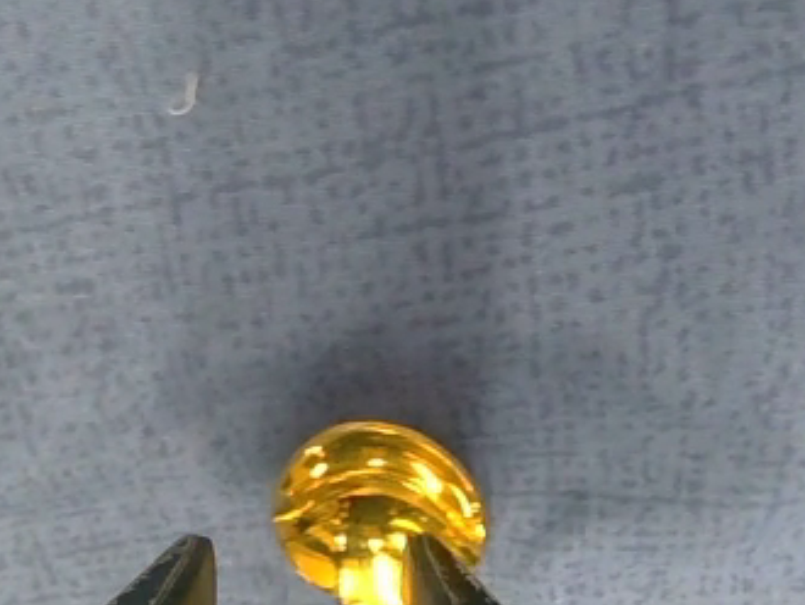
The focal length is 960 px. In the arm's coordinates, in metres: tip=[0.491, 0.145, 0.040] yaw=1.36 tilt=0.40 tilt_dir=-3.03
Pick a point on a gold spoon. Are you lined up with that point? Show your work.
Gold spoon: pixel (369, 484)
Going straight down, the gripper lands at: (307, 537)
Offset right in the image: about 0.009 m
Offset up in the image: about 0.009 m
Image right, in the arm's axes = (cos(yaw), sin(yaw)) = (cos(1.36), sin(1.36)) = (0.209, 0.978)
Image up, in the arm's axes = (-sin(yaw), cos(yaw)) = (-0.978, 0.209)
Move = offset right * image right + offset up * image up = 0.009 * (0.209, 0.978) + 0.009 * (-0.978, 0.209) = (-0.007, 0.011) m
New position = tip + move = (0.491, 0.145) + (-0.007, 0.011) = (0.484, 0.156) m
Length of the move = sqrt((-0.007)^2 + 0.011^2) = 0.013 m
Lined up (within 0.02 m)? 0.013 < 0.02, so yes
